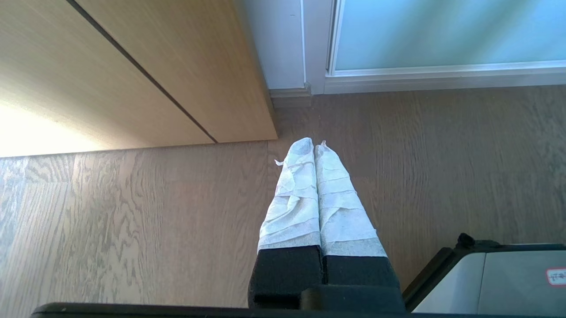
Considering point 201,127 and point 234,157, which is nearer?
point 201,127

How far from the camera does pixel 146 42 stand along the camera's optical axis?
13.95 inches

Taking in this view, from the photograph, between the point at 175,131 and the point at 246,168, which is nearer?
the point at 175,131

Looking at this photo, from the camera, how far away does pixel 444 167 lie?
72.1cm

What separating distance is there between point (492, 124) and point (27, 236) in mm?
1238

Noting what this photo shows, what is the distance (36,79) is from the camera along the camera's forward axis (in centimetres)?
42.4

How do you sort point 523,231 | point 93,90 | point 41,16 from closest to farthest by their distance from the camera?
point 41,16, point 93,90, point 523,231

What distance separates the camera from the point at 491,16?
20.86 inches

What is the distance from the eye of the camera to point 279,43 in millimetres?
550

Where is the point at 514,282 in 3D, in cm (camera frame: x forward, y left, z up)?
(41.7, -33.9, -17.4)

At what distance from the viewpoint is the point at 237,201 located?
0.730 m

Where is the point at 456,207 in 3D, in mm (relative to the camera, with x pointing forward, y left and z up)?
(696, -422, -110)

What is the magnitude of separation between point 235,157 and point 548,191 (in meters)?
0.775

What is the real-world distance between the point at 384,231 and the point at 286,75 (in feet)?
1.435

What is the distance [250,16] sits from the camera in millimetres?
479

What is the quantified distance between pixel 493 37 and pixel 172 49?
0.625 m

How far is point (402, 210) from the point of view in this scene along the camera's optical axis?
704 millimetres

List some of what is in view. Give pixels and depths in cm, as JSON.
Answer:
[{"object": "tan wood-grain cabinet", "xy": [146, 66], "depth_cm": 40.4}]
